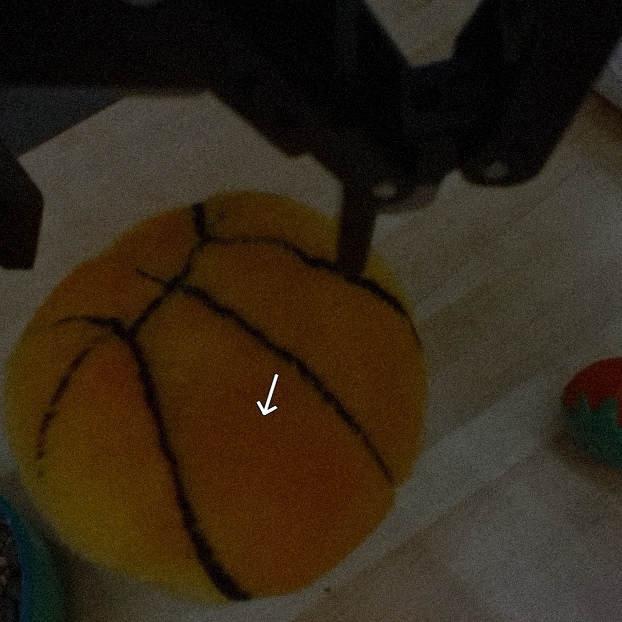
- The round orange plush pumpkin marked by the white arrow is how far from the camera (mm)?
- The depth at the round orange plush pumpkin marked by the white arrow is 160mm.
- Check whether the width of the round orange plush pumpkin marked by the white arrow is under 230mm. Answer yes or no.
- yes
